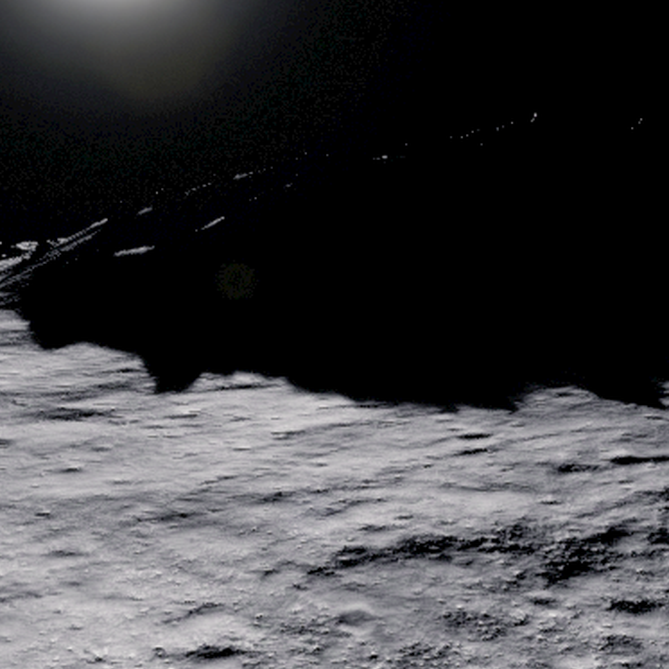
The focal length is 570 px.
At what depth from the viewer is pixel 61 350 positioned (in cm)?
3074

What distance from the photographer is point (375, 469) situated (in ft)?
43.7

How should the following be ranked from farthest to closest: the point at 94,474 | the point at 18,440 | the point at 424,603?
the point at 18,440 → the point at 94,474 → the point at 424,603

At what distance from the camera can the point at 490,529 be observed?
1042 centimetres

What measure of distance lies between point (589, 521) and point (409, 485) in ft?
11.2

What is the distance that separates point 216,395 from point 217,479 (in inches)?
304

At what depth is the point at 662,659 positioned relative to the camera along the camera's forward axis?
7.23 metres

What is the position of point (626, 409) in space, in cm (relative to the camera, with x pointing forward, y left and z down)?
(1575, -746, 209)

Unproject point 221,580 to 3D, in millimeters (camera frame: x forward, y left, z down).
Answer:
(9041, 1893, 4120)

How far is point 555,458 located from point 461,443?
2.14 meters

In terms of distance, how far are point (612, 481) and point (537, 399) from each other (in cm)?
527

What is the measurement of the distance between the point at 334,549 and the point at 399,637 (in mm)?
2400

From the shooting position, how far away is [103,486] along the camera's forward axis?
41.2 feet

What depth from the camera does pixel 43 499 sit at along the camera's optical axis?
11.9 meters

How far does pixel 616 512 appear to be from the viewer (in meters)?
10.9

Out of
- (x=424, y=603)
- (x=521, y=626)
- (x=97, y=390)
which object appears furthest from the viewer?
(x=97, y=390)

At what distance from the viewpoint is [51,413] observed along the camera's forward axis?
18536 mm

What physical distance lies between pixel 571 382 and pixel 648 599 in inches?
413

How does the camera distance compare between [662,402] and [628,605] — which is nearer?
[628,605]

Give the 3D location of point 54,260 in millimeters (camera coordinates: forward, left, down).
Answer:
(58450, 29727, -7477)

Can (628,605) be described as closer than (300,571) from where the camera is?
Yes

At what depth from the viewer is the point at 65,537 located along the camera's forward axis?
406 inches

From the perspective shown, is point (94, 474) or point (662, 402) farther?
point (662, 402)
